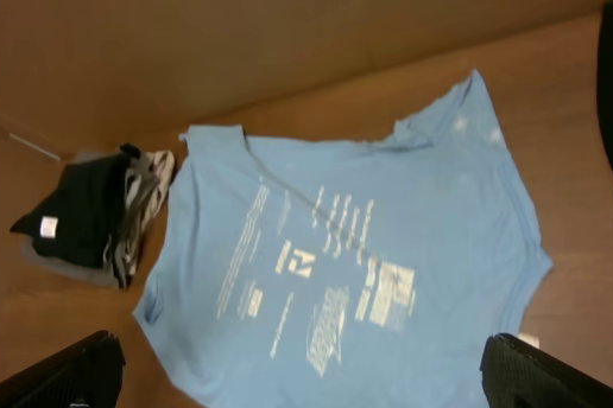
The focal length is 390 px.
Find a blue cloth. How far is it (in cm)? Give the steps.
Pixel: (354, 260)
Opposite edges: (134, 315), (539, 237)
Span in pixels = sqrt((539 - 134)**2 + (315 - 237)**2) = 412 px
Actual span ~ 68.7 cm
Distance = focal length * actual span / span in pixels = 390 * 68.7 / 412 = 65.0 cm
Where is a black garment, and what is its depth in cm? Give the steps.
Pixel: (84, 205)
Opposite edges: (48, 256), (125, 170)
Span in pixels = sqrt((125 - 48)**2 + (256 - 170)**2) = 115 px
Actual span ~ 21.3 cm
Distance = focal length * actual span / span in pixels = 390 * 21.3 / 115 = 72.2 cm
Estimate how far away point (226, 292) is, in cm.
66.8
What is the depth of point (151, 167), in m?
0.825
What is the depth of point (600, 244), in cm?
46.6
